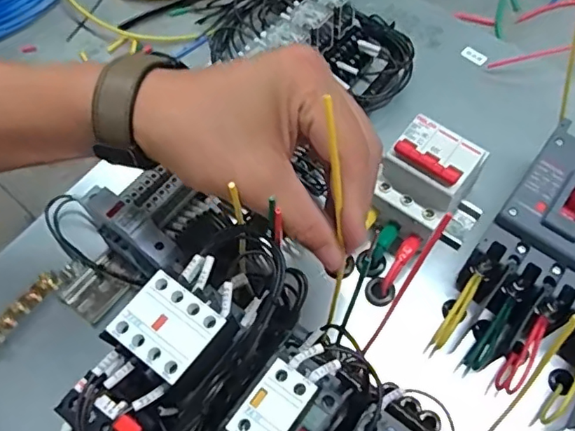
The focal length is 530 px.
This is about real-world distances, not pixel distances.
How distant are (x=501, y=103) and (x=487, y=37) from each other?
0.246ft

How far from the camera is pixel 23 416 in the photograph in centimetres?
35.7

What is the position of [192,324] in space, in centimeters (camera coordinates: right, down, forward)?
(-4.6, 5.4, 26.0)

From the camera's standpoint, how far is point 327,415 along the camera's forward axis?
0.271 meters

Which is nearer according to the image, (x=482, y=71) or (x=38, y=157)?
(x=38, y=157)

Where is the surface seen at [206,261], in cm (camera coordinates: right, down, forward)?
(-4.3, 2.5, 28.7)

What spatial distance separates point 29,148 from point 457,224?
294mm

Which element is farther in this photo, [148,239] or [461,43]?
[461,43]

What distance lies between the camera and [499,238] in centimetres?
33.9

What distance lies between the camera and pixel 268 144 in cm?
25.9

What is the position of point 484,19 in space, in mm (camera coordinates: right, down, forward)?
(193, -190, 521)

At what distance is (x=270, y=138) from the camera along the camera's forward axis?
0.849 ft

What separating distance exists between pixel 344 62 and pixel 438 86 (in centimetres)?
9.1

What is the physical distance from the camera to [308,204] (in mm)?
273

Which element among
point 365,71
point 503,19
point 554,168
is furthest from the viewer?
point 503,19

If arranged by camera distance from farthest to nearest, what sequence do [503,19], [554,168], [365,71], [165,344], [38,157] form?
[503,19], [365,71], [554,168], [38,157], [165,344]

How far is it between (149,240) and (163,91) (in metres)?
0.115

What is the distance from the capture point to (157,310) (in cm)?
26.4

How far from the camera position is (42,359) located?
0.376m

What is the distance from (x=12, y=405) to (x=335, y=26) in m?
0.367

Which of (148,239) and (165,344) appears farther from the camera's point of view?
(148,239)

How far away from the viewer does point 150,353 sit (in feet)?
0.834
